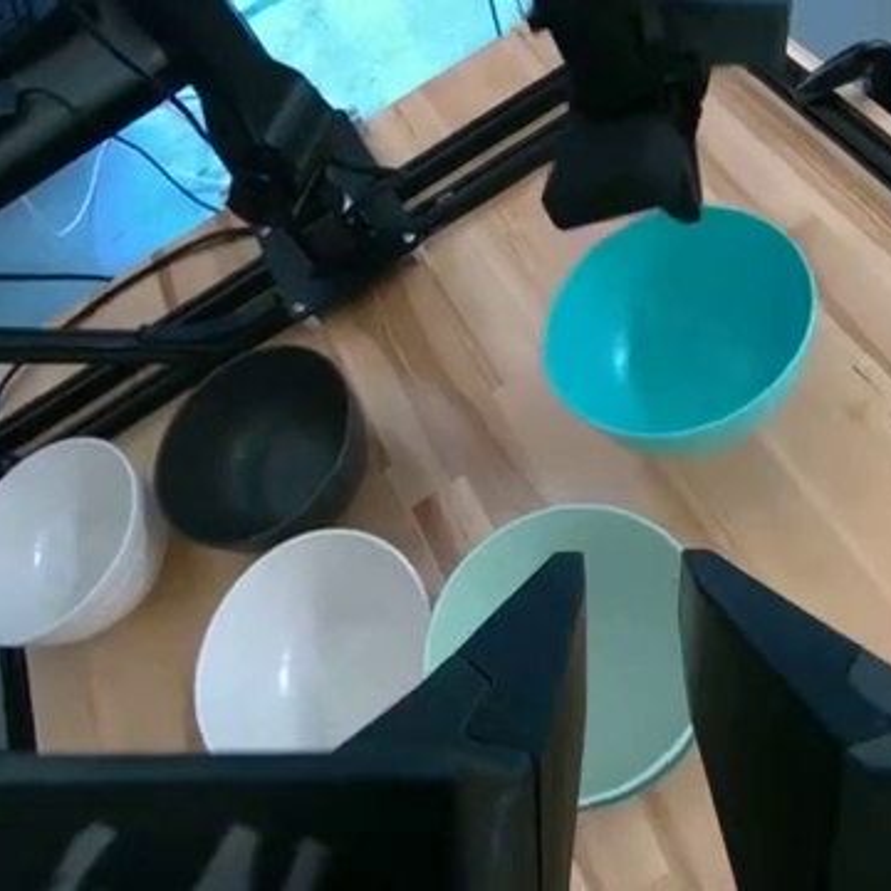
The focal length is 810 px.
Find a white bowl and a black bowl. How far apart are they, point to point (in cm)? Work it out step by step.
White bowl: at (63, 543), depth ≈ 60.7 cm
Black bowl: at (261, 466), depth ≈ 59.0 cm
Gap across the image ≈ 16.8 cm
Depth gap = 60.7 - 59.0 = 1.7 cm
Total distance = √(gap across the image² + depth gap²) = √(16.8² + 1.7²) = 16.9 cm
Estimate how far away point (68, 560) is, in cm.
60.5
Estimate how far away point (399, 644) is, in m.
0.503
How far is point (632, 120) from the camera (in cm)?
38.4
